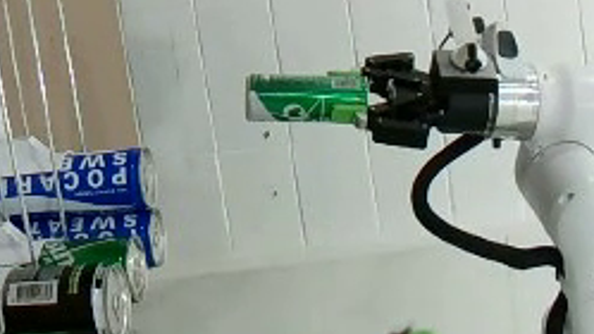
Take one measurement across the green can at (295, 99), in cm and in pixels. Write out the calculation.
True size ≈ 12.7 cm
Edges: (246, 99), (366, 99)
Size in pixels = 366 − 246 = 120 px
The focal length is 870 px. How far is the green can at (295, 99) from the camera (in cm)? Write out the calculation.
Distance = focal length × true size / size in pixels = 870 × 12.7 / 120 = 92.1 cm
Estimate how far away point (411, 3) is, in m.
2.007
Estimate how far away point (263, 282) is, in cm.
214.3
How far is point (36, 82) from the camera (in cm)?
86.9
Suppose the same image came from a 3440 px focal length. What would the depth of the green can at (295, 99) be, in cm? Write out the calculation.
Distance = focal length × true size / size in pixels = 3440 × 12.7 / 120 = 364.1 cm
